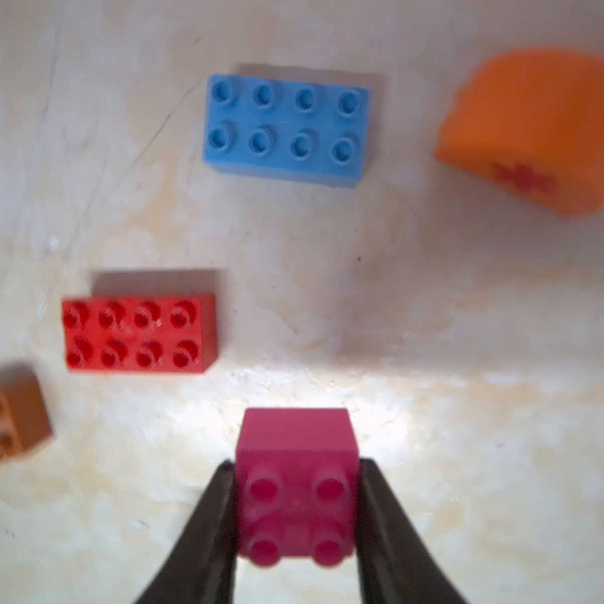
the blue brick @ (284,129) length estimate:
7 cm
distance from the pink brick @ (297,454) to the blue brick @ (284,129):
11 cm
